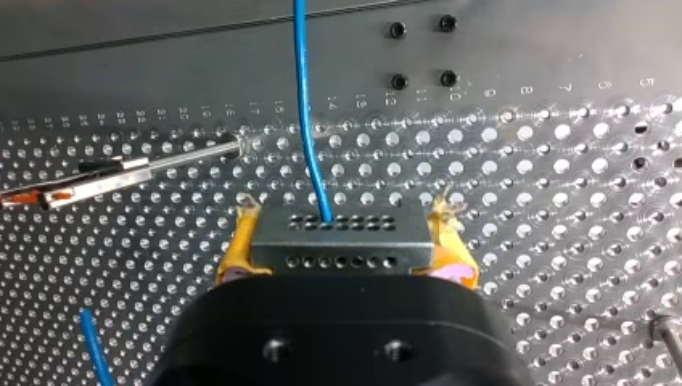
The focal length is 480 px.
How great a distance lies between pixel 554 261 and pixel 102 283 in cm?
38.1

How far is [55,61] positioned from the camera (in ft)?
1.29

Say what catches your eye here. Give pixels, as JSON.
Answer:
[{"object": "connector", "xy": [338, 237]}]

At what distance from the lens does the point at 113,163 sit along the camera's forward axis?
0.791ft

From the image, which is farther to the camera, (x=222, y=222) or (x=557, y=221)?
(x=222, y=222)

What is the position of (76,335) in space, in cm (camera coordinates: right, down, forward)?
(-25.7, 13.3, 47.1)

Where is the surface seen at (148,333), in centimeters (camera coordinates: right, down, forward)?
(-17.2, 12.1, 43.6)

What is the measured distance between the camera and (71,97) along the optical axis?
398 millimetres

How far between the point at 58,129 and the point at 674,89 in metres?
0.44

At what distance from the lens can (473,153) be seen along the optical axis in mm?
300

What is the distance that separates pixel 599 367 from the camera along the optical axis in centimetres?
30.5

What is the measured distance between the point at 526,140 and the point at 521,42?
0.184 feet

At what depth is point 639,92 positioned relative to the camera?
0.856ft

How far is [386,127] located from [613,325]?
0.609 ft

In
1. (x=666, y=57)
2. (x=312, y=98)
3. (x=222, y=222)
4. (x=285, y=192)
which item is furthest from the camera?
(x=222, y=222)

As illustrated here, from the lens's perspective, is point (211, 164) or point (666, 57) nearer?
point (666, 57)

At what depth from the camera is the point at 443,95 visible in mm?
296

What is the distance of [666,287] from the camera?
0.28 m
